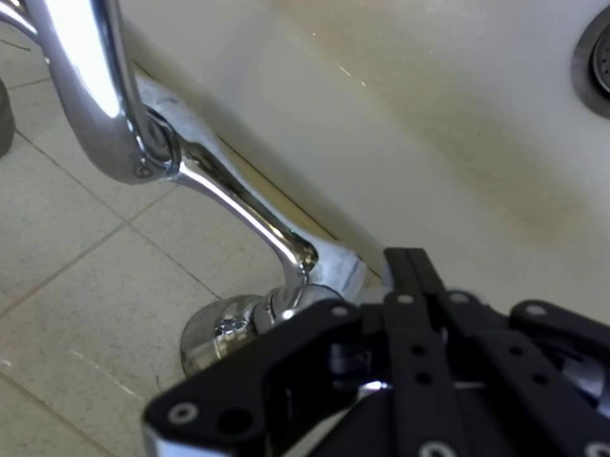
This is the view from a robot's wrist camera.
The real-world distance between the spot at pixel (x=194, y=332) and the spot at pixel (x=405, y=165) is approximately 27.8 cm.
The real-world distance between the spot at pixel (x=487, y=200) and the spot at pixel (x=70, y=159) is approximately 38.8 cm.
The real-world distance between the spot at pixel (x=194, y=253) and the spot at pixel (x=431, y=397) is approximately 24.2 cm.
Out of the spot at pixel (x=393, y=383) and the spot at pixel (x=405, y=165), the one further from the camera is the spot at pixel (x=405, y=165).
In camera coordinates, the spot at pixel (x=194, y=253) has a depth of 30.5 cm.
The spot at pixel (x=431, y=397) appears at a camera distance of 8.1 cm.
